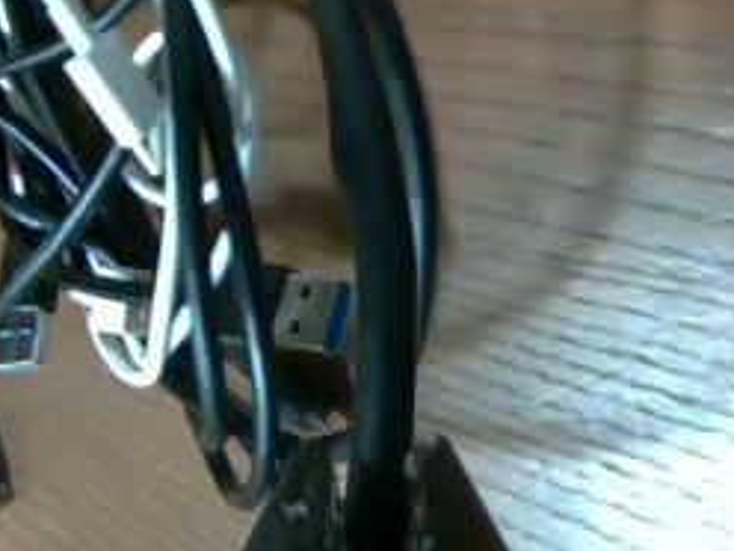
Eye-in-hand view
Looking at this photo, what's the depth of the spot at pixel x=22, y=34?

20.1 cm

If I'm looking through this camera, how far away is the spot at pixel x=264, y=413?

16.0 cm

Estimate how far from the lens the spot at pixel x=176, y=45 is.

14.7 cm

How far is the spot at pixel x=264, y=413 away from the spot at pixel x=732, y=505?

7.3 cm

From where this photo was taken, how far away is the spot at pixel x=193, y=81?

14.8 cm

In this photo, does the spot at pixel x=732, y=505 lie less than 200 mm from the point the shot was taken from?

yes

